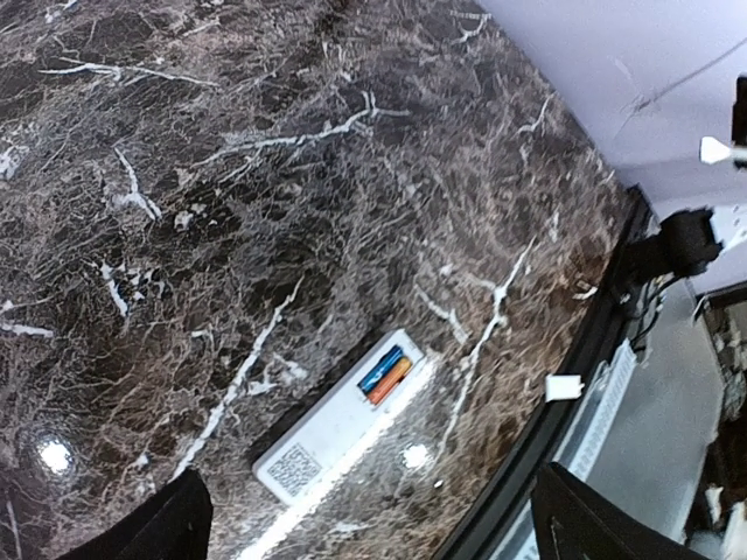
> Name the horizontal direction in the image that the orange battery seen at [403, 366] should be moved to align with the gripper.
left
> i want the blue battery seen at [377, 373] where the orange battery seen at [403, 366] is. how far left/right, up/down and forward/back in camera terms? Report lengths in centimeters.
1.9 right, 0.3 up and 1.0 forward
